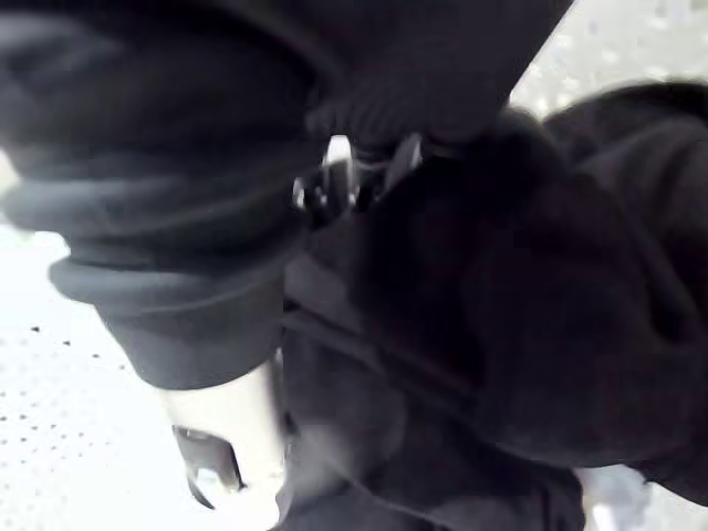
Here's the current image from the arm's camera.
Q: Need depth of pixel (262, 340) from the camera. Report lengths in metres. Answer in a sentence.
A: The distance from the camera to pixel (262, 340) is 0.061 metres.
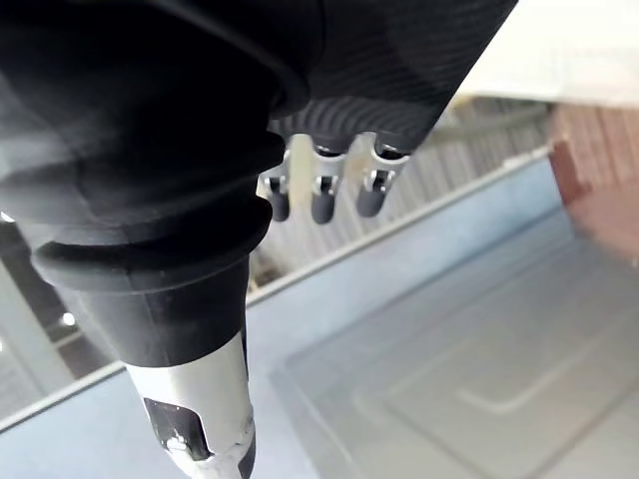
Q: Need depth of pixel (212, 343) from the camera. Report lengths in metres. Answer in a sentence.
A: The distance from the camera to pixel (212, 343) is 0.063 metres.
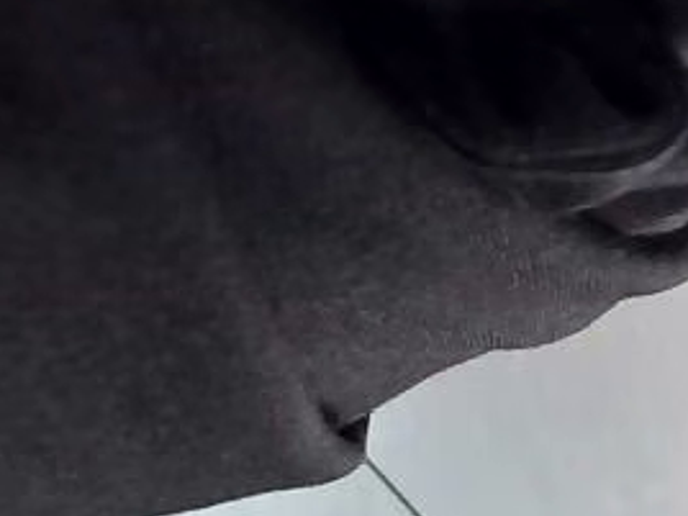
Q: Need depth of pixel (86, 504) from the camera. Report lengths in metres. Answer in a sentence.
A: The distance from the camera to pixel (86, 504) is 0.088 metres.
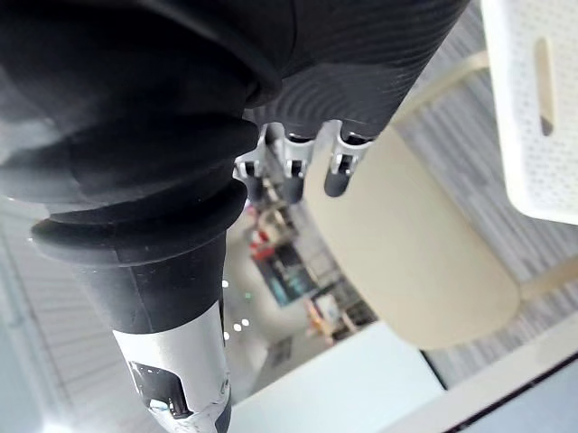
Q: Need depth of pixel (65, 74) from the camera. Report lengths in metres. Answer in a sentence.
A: The distance from the camera to pixel (65, 74) is 0.032 metres.
